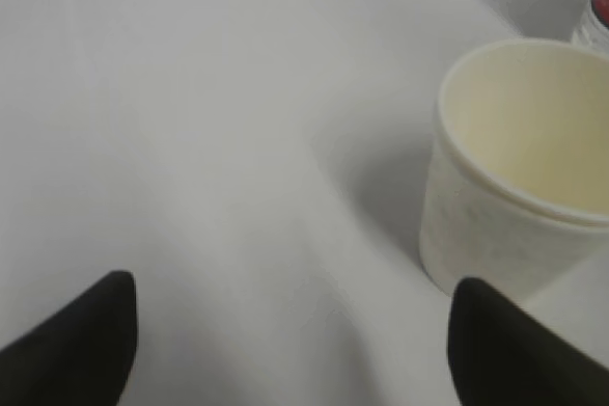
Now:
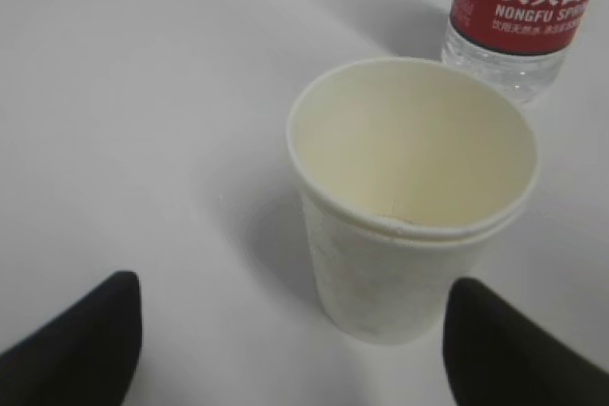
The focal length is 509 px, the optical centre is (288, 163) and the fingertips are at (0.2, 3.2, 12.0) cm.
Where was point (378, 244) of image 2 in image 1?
[517, 218]
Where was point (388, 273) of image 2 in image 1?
[512, 243]
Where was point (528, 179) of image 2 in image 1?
out of view
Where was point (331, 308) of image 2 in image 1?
[430, 262]
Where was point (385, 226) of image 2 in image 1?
[533, 204]
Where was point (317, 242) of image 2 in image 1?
[444, 205]
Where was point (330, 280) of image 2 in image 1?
[441, 239]
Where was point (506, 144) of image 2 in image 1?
out of view
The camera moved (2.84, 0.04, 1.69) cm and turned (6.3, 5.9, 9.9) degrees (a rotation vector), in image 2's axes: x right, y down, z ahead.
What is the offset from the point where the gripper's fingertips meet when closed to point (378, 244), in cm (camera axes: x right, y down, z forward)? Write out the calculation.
Match in image 1: (517, 218)
Lens distortion: small
Without the rotation = (517, 218) rotated by (-6.3, -5.9, -9.9) degrees = (470, 237)
Shift in x = 470 - 378 = 92 px
Pixels from centre = 470 - 288 = 182 px
Depth = (focal length · move right - pixels from centre · move ahead) / shift = (509 · 2.84 - 182 · 1.69) / 92 = (1445.56 - 307.58) / 92 = 1137.98 / 92 = 12.4 cm
Right of the camera = (x - centre x) · depth / focal length = (378 - 288) · 12.4 / 509 = 2.2 cm
Down from the camera = (y - centre y) · depth / focal length = (244 - 163) · 12.4 / 509 = 2.0 cm
Offset = (right, down, depth) - fingertips = (2.2, 2.0, 12.4) - (0.2, 3.2, 12.0) = (2.0, -1.2, 0.4) cm
If I closed now, would that point be between the fingertips? maybe
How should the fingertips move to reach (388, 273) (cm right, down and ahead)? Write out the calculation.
Match in image 1: (512, 243)
Lens distortion: small
Without the rotation = (512, 243) rotated by (-6.3, -5.9, -9.9) degrees = (470, 262)
Shift in x = 470 - 388 = 82 px
Pixels from centre = 470 - 288 = 182 px
Depth = (focal length · move right - pixels from centre · move ahead) / shift = (509 · 2.84 - 182 · 1.69) / 82 = (1445.56 - 307.58) / 82 = 1137.98 / 82 = 13.9 cm
Right of the camera = (x - centre x) · depth / focal length = (388 - 288) · 13.9 / 509 = 2.7 cm
Down from the camera = (y - centre y) · depth / focal length = (273 - 163) · 13.9 / 509 = 3.0 cm
Offset = (right, down, depth) - fingertips = (2.7, 3.0, 13.9) - (0.2, 3.2, 12.0) = (2.5, -0.2, 1.9) cm
If I closed now, would that point be between the fingertips? no
